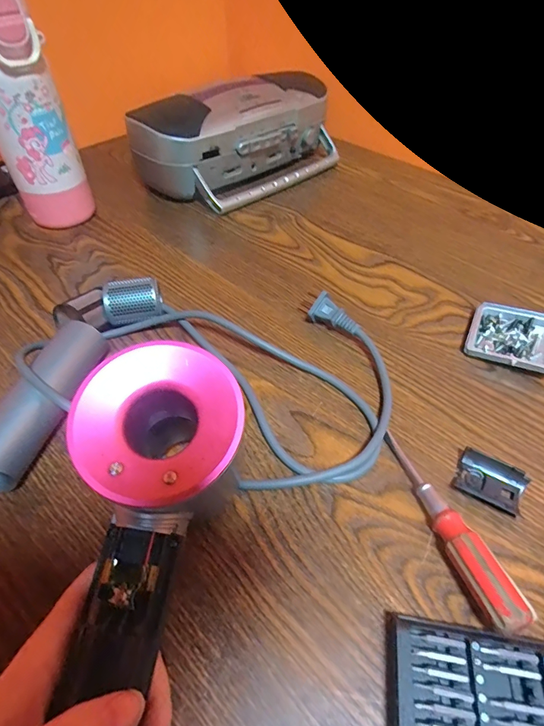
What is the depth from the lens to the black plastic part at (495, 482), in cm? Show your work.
Edges: (457, 460), (524, 492)
Real span parallel to the image plane ≈ 4.9 cm
Span in the image = √((524 − 457)² + (492 − 460)²) = 74 px
Focal length ≈ 410 px
Distance from the camera = focal length × real span / span in the image = 410 × 4.9 / 74 = 27.1 cm
